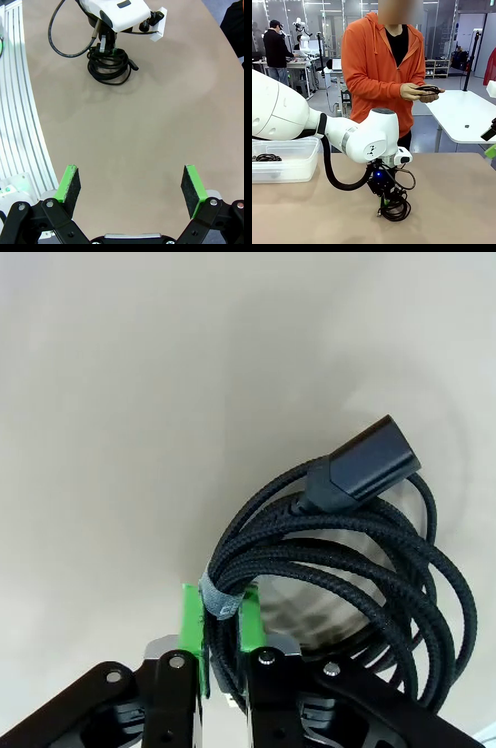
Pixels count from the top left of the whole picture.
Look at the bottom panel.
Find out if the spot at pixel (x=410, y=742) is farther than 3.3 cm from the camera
yep

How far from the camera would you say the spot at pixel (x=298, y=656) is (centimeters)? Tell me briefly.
From the lens, the spot at pixel (x=298, y=656) is about 10.8 cm away.

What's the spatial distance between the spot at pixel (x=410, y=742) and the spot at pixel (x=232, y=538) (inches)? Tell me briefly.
From the spot at pixel (x=410, y=742) to the spot at pixel (x=232, y=538) it is 3.2 in.

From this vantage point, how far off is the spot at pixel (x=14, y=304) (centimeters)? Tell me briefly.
The spot at pixel (x=14, y=304) is at a depth of 11.5 cm.

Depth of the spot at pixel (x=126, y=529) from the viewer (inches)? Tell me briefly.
The distance from the camera to the spot at pixel (x=126, y=529) is 5.9 in.

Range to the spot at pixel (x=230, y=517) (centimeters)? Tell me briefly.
The distance from the camera to the spot at pixel (x=230, y=517) is 15.2 cm.

